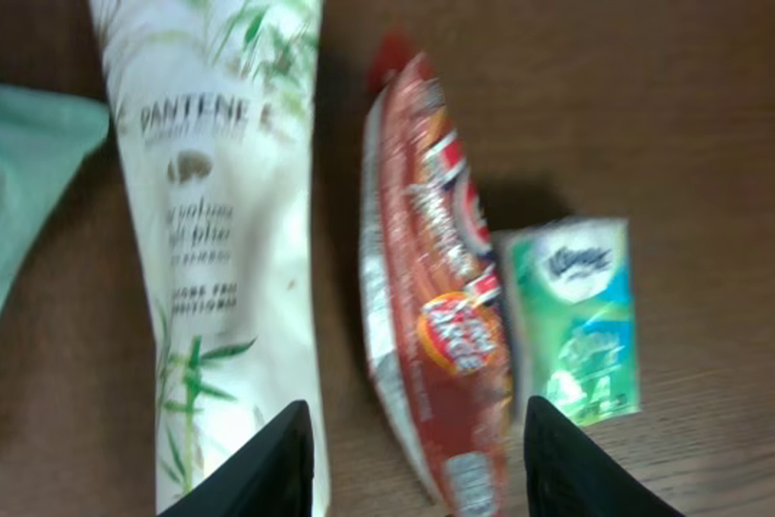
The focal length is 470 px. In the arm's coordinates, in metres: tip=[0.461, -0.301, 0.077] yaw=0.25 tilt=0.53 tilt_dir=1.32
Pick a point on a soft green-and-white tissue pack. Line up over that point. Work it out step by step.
Soft green-and-white tissue pack: at (33, 131)
Spot straight below the gripper: (363, 355)
Offset right in the picture ~ -0.094 m
Offset up in the picture ~ 0.068 m
Picture right, in the arm's axes = (cos(yaw), sin(yaw)) = (cos(0.25), sin(0.25)) = (0.969, 0.247)
Picture up, in the arm's axes = (-sin(yaw), cos(yaw)) = (-0.247, 0.969)
Move = offset right * picture right + offset up * picture up = -0.094 * (0.969, 0.247) + 0.068 * (-0.247, 0.969) = (-0.108, 0.043) m
New position = tip + move = (0.461, -0.301) + (-0.108, 0.043) = (0.353, -0.258) m
Length of the move = sqrt((-0.108)**2 + 0.043**2) = 0.116 m
Lined up to begin with (within 0.02 m)? 0.116 >= 0.02, so no
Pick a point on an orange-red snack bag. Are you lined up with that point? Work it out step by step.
Orange-red snack bag: at (438, 354)
Spot straight below the gripper: (363, 355)
Offset right in the picture ~ 0.024 m
Offset up in the picture ~ 0.002 m
Picture right, in the arm's axes = (cos(yaw), sin(yaw)) = (cos(0.25), sin(0.25)) = (0.969, 0.247)
Picture up, in the arm's axes = (-sin(yaw), cos(yaw)) = (-0.247, 0.969)
Move = offset right * picture right + offset up * picture up = 0.024 * (0.969, 0.247) + 0.002 * (-0.247, 0.969) = (0.023, 0.008) m
New position = tip + move = (0.461, -0.301) + (0.023, 0.008) = (0.484, -0.293) m
Length of the move = sqrt(0.023**2 + 0.008**2) = 0.024 m
Lined up (within 0.02 m)? 0.024 >= 0.02, so no
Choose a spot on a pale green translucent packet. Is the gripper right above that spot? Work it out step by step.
Pale green translucent packet: at (566, 267)
Spot straight below the gripper: (363, 355)
Offset right in the picture ~ 0.067 m
Offset up in the picture ~ 0.031 m
Picture right, in the arm's axes = (cos(yaw), sin(yaw)) = (cos(0.25), sin(0.25)) = (0.969, 0.247)
Picture up, in the arm's axes = (-sin(yaw), cos(yaw)) = (-0.247, 0.969)
Move = offset right * picture right + offset up * picture up = 0.067 * (0.969, 0.247) + 0.031 * (-0.247, 0.969) = (0.057, 0.047) m
New position = tip + move = (0.461, -0.301) + (0.057, 0.047) = (0.518, -0.254) m
Length of the move = sqrt(0.057**2 + 0.047**2) = 0.074 m
Lined up (within 0.02 m)? 0.074 >= 0.02, so no
